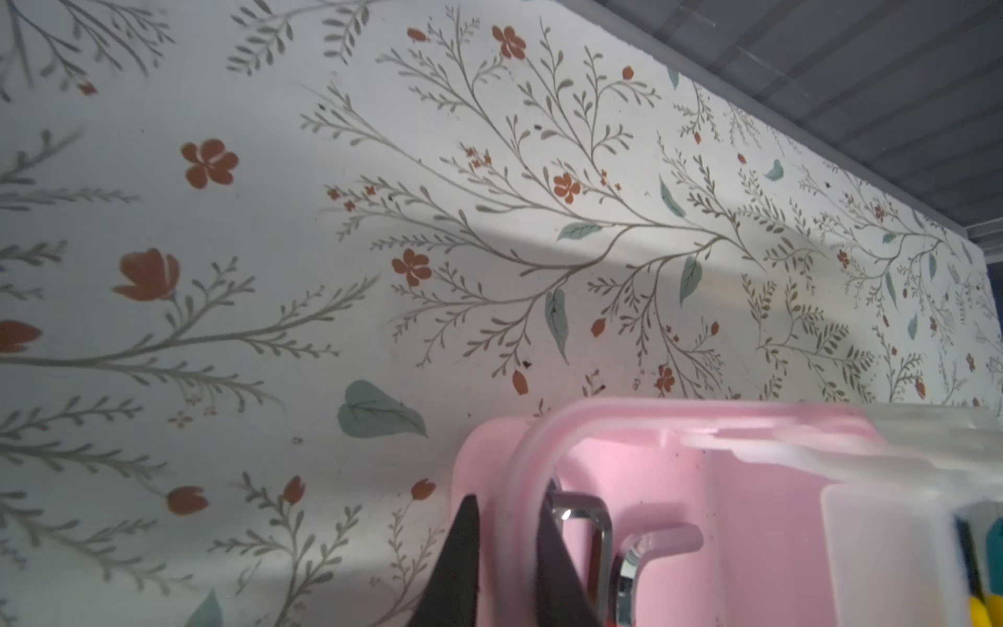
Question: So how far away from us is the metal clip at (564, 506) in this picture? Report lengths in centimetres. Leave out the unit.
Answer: 13.7

